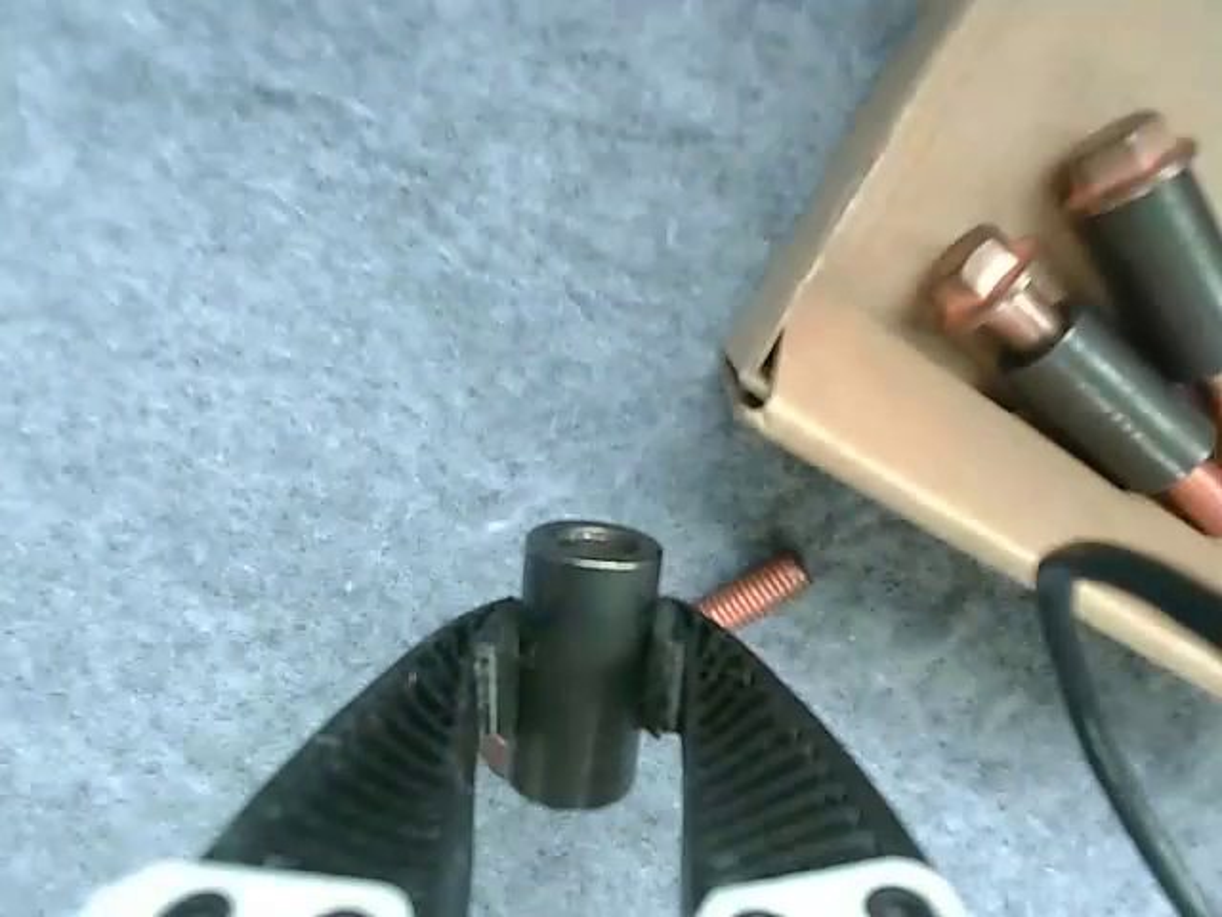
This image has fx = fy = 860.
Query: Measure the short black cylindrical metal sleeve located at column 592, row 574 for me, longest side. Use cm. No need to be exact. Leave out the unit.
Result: 4
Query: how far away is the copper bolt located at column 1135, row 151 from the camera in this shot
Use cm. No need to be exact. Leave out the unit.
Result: 13
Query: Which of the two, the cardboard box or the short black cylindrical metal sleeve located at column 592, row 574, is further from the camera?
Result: cardboard box
